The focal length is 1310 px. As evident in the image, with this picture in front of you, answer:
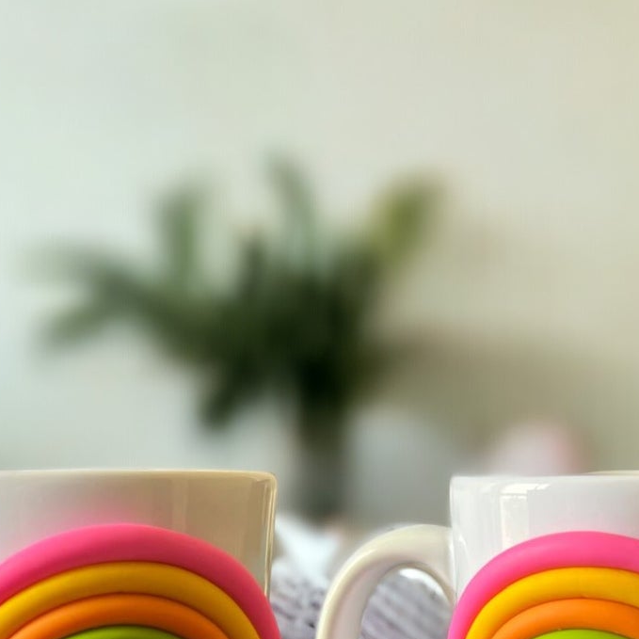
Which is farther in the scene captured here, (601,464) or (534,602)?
(601,464)

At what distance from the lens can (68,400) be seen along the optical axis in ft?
3.89

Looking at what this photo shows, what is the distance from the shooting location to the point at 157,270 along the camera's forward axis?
48.7 inches

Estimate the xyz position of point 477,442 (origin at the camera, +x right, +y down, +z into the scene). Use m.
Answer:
(0.15, 0.12, 1.24)

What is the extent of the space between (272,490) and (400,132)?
3.06ft

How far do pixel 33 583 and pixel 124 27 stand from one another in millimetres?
1008

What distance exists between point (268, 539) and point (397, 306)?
0.91 meters

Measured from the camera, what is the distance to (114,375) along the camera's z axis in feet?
3.93

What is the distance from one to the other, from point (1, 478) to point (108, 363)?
0.88m

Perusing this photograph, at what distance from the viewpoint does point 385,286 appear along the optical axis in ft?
4.13

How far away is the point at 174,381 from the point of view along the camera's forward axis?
1207 millimetres

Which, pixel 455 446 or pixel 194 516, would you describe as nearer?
pixel 194 516

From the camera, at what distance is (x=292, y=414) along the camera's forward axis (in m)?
1.22

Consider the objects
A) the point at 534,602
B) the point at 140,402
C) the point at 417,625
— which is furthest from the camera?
the point at 140,402

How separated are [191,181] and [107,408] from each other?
0.77ft

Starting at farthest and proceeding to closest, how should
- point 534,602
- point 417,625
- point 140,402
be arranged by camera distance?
point 140,402
point 417,625
point 534,602

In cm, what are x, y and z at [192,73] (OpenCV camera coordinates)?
(-12, -23, 127)

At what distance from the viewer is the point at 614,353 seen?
1249 millimetres

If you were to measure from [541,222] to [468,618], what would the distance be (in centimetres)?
95

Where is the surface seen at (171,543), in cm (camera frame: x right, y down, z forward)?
(-4, 6, 33)

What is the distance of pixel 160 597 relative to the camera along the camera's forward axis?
1.06 ft

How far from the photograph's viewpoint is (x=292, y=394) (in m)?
1.23
